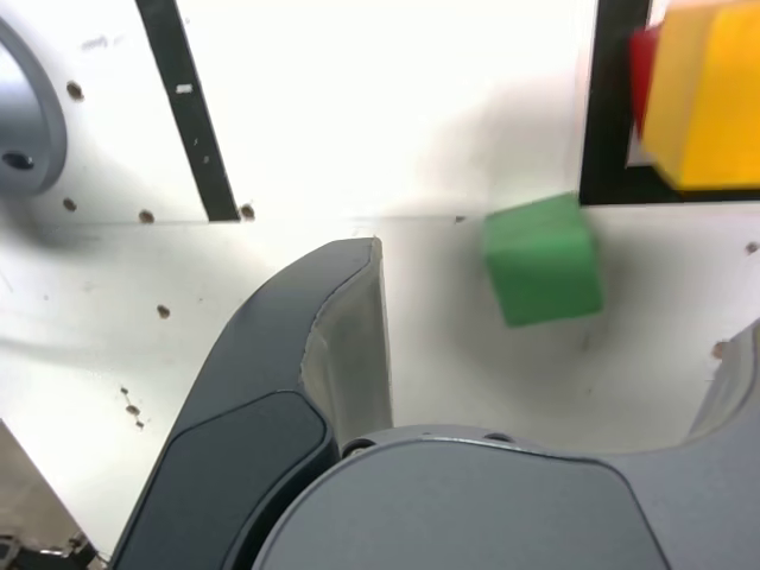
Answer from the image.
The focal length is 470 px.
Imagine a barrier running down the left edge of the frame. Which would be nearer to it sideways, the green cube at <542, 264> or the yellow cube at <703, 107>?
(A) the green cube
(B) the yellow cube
A
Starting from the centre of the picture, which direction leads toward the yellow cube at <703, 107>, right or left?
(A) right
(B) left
A
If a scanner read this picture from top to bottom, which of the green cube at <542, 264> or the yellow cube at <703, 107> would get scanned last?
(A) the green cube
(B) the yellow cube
A
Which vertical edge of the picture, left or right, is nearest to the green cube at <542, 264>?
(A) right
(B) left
A
